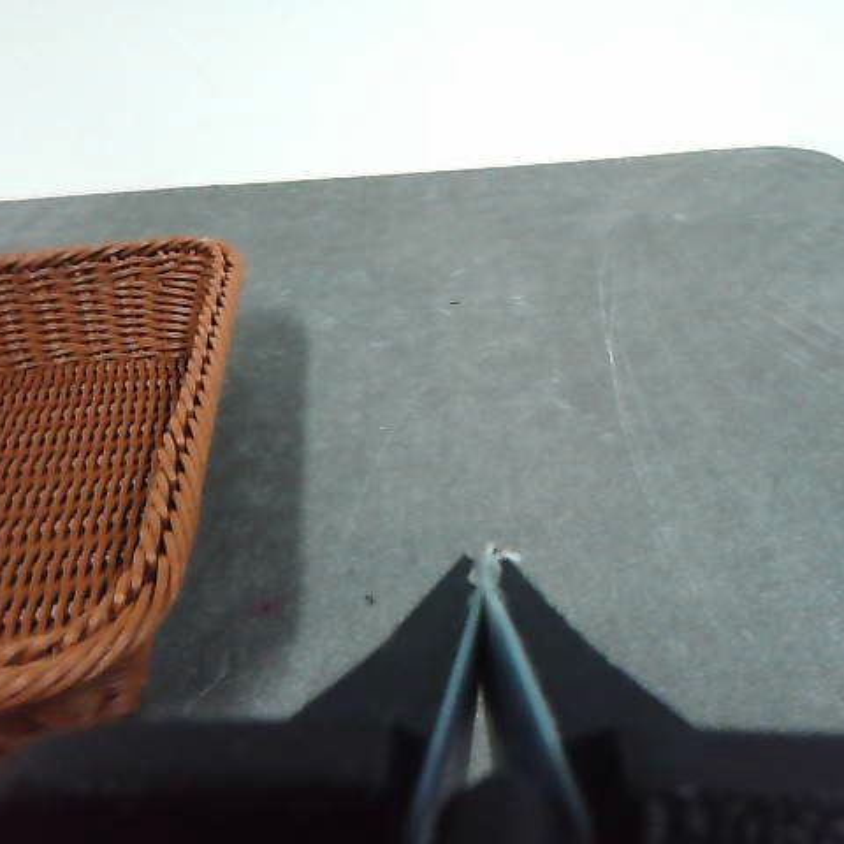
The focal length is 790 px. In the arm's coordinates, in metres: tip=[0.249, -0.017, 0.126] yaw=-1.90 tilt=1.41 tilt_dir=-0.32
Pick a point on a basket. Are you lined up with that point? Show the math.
Basket: at (58, 458)
Spot straight below the gripper: below the picture
Error right in the picture: about -0.191 m
Error up in the picture: about 0.187 m
Picture right, in the arm's axes = (cos(yaw), sin(yaw)) = (cos(-1.90), sin(-1.90)) = (-0.323, -0.946)
Picture up, in the arm's axes = (-sin(yaw), cos(yaw)) = (0.946, -0.323)
Move = error right * picture right + error up * picture up = -0.191 * (-0.323, -0.946) + 0.187 * (0.946, -0.323) = (0.239, 0.120) m
New position = tip + move = (0.249, -0.017) + (0.239, 0.120) = (0.488, 0.103) m
Distance to move = sqrt(0.239^2 + 0.120^2) = 0.267 m
Lined up (within 0.02 m)? 0.267 >= 0.02, so no
